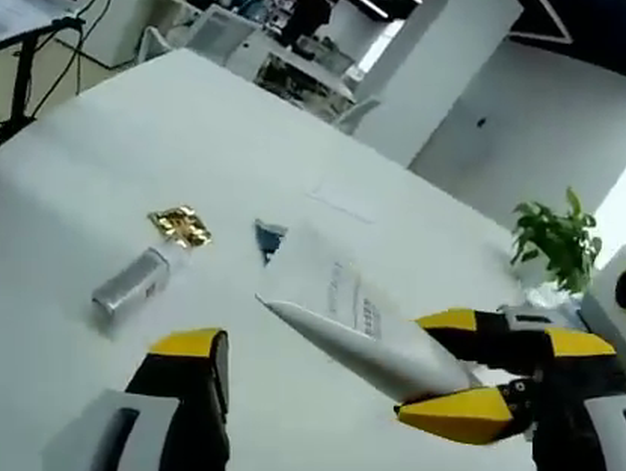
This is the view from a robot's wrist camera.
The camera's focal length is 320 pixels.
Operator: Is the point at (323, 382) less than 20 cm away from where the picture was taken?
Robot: nope
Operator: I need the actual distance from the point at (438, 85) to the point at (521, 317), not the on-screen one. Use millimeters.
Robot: 3152
